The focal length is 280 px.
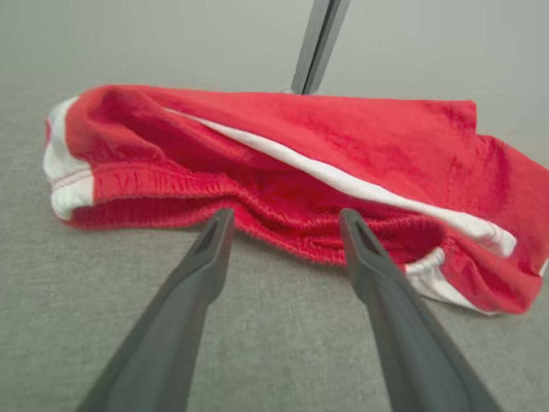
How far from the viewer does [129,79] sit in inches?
20.66

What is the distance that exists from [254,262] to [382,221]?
75mm

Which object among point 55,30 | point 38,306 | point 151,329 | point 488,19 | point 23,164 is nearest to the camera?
point 151,329

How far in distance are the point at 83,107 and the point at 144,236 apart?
6.7 cm

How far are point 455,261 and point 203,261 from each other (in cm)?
13.6

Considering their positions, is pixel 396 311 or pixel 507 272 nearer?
pixel 396 311

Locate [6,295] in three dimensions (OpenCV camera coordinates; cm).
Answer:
(-11.5, 3.8, 12.4)

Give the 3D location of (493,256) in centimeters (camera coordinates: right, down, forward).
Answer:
(12.5, 2.9, 14.9)

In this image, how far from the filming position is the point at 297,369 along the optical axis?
0.124 meters

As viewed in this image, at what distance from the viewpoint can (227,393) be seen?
0.375 ft

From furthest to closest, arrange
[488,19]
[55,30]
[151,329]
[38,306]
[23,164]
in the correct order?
[488,19] > [55,30] > [23,164] > [38,306] > [151,329]

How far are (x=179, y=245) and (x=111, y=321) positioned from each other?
45 millimetres

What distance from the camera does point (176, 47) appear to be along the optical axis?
494mm

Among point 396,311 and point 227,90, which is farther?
point 227,90

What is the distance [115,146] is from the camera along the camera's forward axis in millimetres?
130

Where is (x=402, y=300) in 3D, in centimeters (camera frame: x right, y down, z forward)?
(3.1, 2.3, 6.7)

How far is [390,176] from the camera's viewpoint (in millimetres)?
183

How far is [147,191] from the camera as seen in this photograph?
0.133 m

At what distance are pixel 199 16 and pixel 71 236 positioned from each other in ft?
1.510

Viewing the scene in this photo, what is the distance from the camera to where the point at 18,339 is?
11.4 centimetres

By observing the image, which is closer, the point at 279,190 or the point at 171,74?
the point at 279,190

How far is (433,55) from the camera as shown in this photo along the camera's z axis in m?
0.565

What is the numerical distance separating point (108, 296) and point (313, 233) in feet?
0.336
